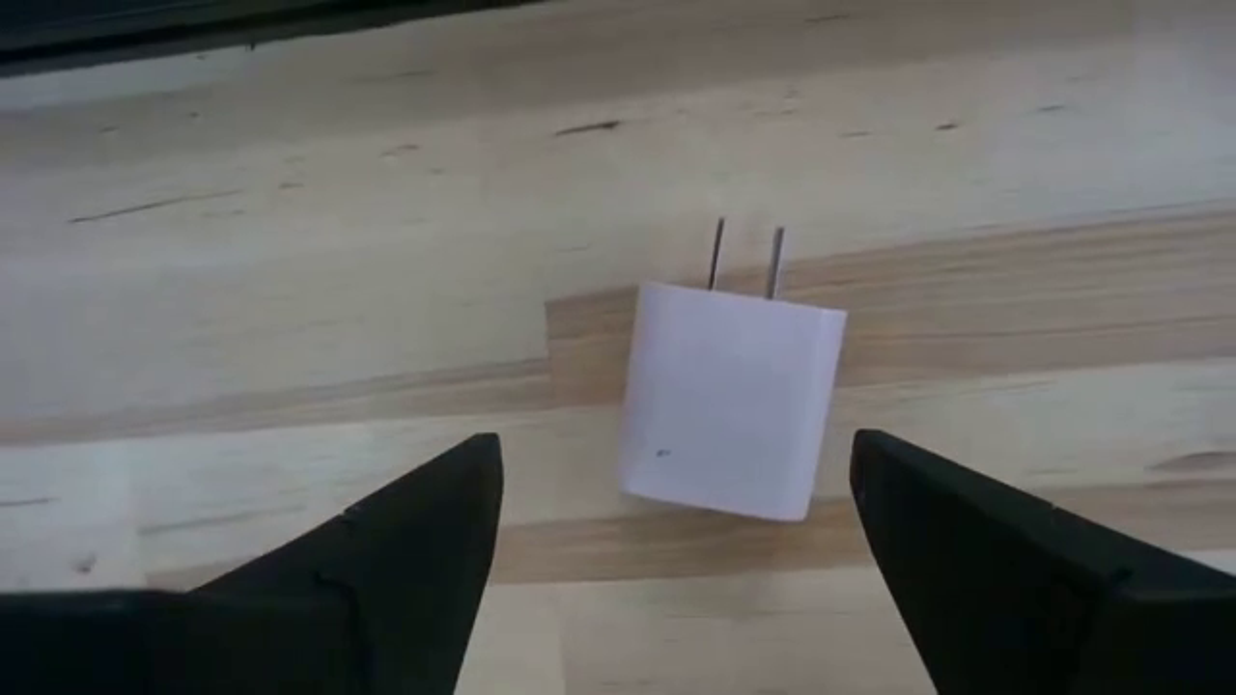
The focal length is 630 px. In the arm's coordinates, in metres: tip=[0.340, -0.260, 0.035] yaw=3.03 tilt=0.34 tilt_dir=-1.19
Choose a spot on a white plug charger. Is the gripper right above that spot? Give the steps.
White plug charger: at (730, 402)
Spot straight below the gripper: (695, 434)
Gap right in the picture ≈ 0.006 m
Gap up in the picture ≈ 0.007 m
Picture right, in the arm's axes = (cos(yaw), sin(yaw)) = (cos(3.03), sin(3.03)) = (-0.994, 0.111)
Picture up, in the arm's axes = (-sin(yaw), cos(yaw)) = (-0.111, -0.994)
Move = gap right × picture right + gap up × picture up = 0.006 × (-0.994, 0.111) + 0.007 × (-0.111, -0.994) = (-0.007, -0.006) m
Target = tip + move = (0.340, -0.260) + (-0.007, -0.006) = (0.333, -0.266) m
Distance to move = √((-0.007)² + (-0.006)²) = 0.009 m
Lined up (within 0.02 m)? 0.009 < 0.02, so yes
